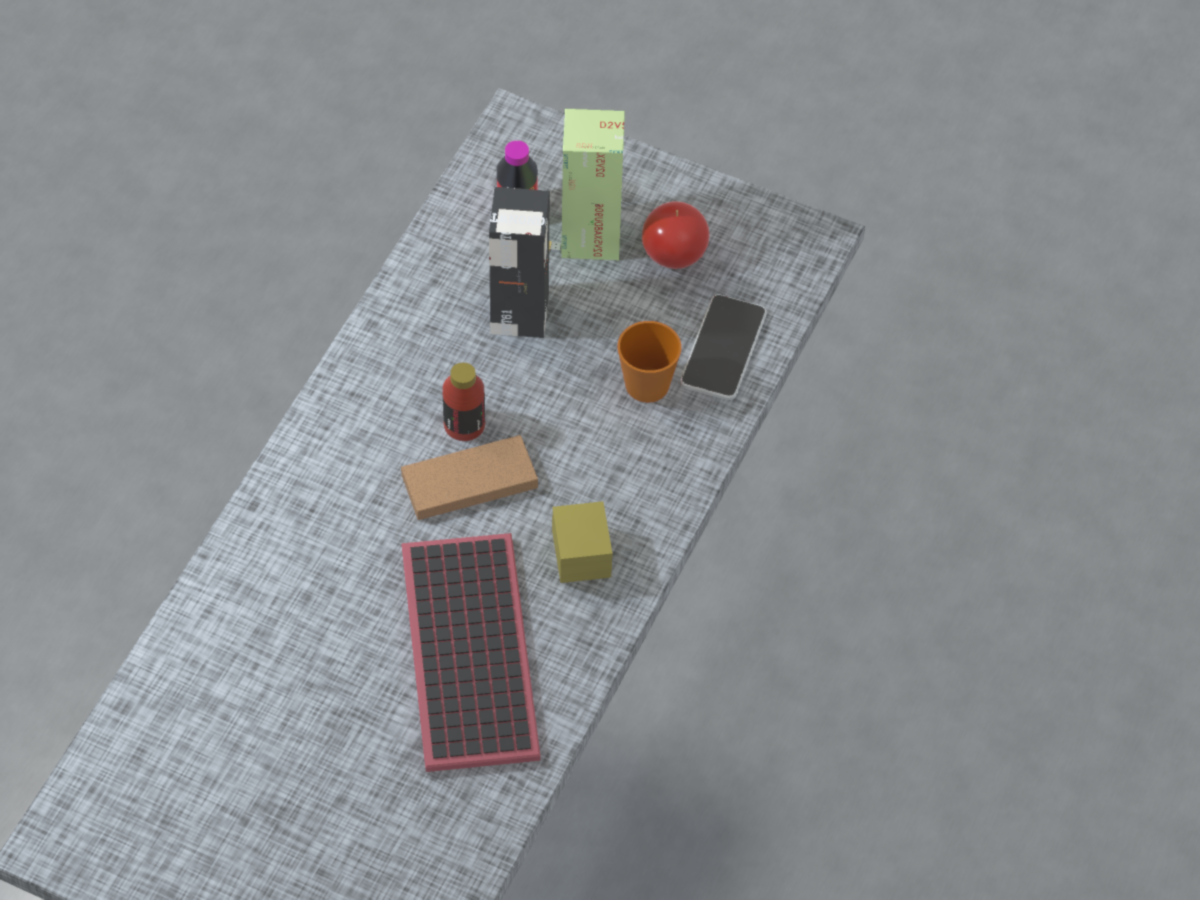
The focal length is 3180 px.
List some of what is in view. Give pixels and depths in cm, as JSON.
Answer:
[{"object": "box", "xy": [592, 184], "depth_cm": 387.5}]

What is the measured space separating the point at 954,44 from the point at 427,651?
202.0 cm

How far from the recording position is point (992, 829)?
445.5 cm

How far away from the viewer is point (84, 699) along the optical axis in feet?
14.910

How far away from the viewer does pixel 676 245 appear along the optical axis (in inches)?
154.87

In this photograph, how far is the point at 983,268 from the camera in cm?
501.4

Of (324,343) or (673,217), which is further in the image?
(324,343)

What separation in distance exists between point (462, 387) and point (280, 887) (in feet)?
2.110

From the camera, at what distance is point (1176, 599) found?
4.675 m

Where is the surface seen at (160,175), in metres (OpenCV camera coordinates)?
(-0.703, -0.439, 5.088)

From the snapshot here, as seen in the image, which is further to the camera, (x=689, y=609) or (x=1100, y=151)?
(x=1100, y=151)

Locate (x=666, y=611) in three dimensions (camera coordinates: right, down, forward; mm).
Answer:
(97, 236, 4646)

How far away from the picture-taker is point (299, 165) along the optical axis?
5105 millimetres

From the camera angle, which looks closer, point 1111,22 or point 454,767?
point 454,767

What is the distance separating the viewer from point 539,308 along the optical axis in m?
3.877

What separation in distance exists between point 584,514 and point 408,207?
144.8 cm

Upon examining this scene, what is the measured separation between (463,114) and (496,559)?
160.0 cm

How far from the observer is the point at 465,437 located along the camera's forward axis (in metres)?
3.831
